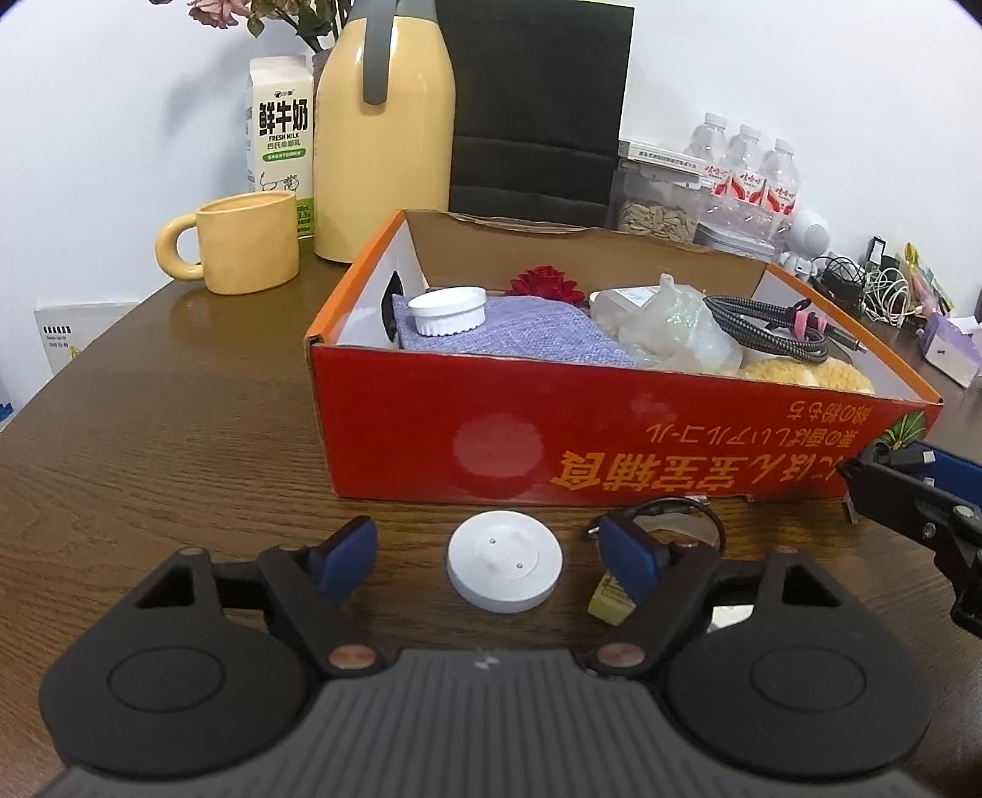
After img = np.fliplr(img), which side of the white disc is the yellow sponge on, right or left? left
On a slide of this picture viewed from its printed side, which way from the white disc is the yellow sponge, right or left? right
